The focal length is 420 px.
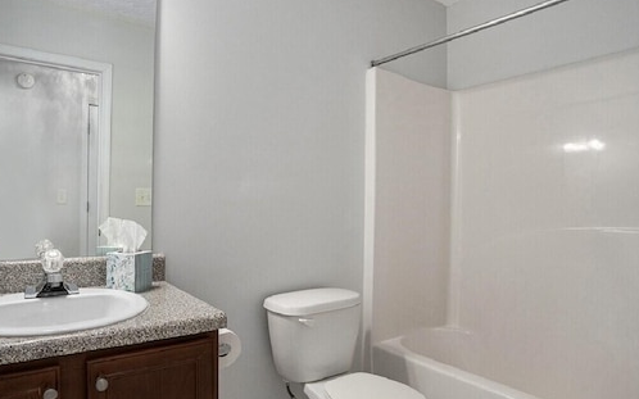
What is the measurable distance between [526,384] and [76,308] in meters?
2.20

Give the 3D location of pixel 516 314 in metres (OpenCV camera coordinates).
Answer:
(1.07, 0.63, 2.40)

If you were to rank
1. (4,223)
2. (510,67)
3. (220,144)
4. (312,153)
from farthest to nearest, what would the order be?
(510,67) > (312,153) > (220,144) > (4,223)

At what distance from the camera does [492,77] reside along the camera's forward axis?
8.51 feet

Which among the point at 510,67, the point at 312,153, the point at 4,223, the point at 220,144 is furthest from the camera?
the point at 510,67

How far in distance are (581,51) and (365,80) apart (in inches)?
43.3

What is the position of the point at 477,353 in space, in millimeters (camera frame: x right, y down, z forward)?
(896, 876, 2503)

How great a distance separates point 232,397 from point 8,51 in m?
1.59

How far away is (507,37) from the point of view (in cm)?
252

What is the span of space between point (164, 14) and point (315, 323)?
1407 mm

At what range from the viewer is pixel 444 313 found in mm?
2677

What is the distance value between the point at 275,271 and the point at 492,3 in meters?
2.05

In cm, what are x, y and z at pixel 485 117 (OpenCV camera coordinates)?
(98, -49, 257)

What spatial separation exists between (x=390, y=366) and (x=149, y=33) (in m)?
1.89

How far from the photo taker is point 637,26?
2.08 m

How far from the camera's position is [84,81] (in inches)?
57.7

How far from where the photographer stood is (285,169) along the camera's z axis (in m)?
2.00

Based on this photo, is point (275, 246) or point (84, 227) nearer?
point (84, 227)

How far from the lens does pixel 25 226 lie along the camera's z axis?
4.46 ft

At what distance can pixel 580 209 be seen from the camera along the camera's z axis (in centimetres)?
221

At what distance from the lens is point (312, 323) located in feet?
5.83

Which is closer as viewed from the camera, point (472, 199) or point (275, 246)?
point (275, 246)
